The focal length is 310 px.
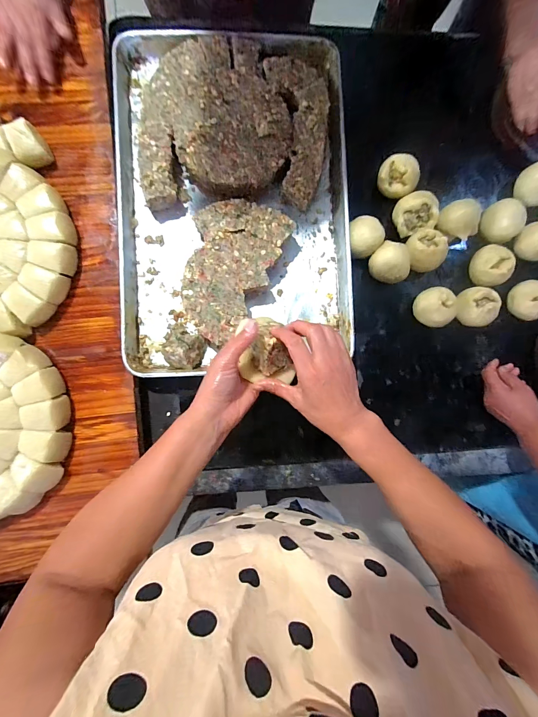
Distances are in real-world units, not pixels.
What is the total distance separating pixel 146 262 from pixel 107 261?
0.07 m

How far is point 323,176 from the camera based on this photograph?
1.992 ft

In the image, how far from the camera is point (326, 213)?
1.978 feet

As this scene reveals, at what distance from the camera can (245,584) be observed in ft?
0.81

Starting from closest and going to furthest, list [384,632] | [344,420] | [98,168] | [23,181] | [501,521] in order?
[384,632] → [344,420] → [23,181] → [98,168] → [501,521]

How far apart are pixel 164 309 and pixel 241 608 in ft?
1.57

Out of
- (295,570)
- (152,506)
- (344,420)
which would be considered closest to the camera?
(295,570)

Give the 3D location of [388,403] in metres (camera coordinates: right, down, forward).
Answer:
(0.233, 0.089, 0.614)

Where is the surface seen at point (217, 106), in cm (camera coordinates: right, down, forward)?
(-9.0, -44.0, 54.7)

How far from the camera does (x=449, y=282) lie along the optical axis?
0.64 m

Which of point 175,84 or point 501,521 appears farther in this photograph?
point 501,521

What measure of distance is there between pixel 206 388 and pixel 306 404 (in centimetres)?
11.8

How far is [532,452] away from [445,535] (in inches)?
12.97

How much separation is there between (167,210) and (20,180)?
0.22 metres

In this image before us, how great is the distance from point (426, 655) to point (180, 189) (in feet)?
2.26

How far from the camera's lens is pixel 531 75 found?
1.854 feet

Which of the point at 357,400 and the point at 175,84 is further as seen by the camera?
the point at 175,84

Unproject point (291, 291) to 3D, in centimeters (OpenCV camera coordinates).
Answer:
(4.3, -12.8, 59.8)

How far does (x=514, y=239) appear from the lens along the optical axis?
618 millimetres

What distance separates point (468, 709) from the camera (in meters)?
0.18

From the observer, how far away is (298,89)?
55.6 cm

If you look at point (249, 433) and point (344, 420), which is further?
point (249, 433)

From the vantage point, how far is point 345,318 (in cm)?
57.5
